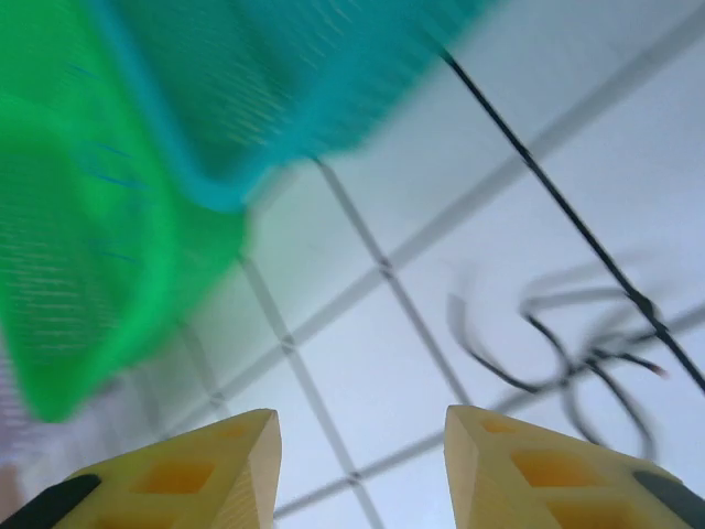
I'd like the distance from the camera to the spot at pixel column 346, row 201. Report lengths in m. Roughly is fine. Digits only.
0.28
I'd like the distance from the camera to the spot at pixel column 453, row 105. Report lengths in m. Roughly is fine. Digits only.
0.23
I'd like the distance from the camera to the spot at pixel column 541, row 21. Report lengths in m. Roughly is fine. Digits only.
0.21
